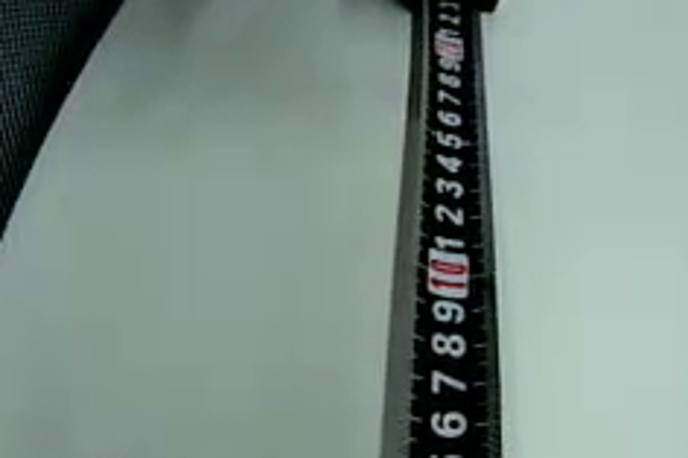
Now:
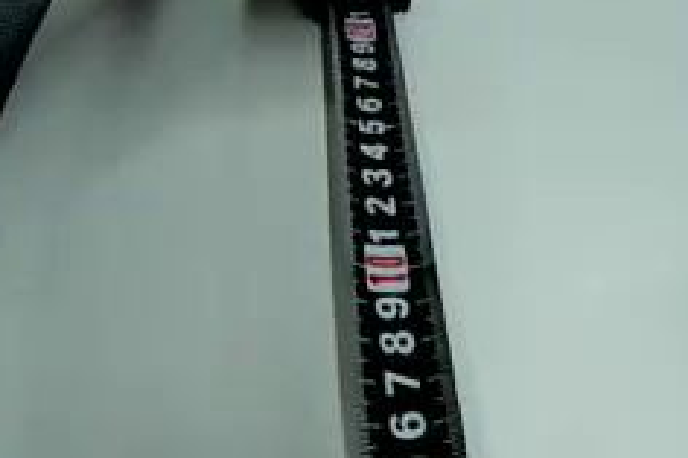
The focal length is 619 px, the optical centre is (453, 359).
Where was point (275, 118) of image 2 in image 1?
[358, 104]
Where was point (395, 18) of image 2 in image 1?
[482, 27]
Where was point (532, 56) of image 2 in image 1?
[602, 81]
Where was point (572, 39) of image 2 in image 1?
[641, 71]
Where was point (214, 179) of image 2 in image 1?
[294, 140]
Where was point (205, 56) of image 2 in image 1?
[299, 31]
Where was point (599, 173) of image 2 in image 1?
[649, 192]
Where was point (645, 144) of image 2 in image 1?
out of view
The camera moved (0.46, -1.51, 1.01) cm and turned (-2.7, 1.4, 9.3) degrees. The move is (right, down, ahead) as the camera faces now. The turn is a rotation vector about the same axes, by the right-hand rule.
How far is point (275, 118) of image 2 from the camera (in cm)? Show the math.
Match in image 1: (358, 104)
Lens distortion: too large to triangulate
Estimated depth ≈ 17.4 cm
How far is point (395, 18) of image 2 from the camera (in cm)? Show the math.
Match in image 1: (482, 27)
Lens distortion: too large to triangulate
Estimated depth ≈ 19.0 cm
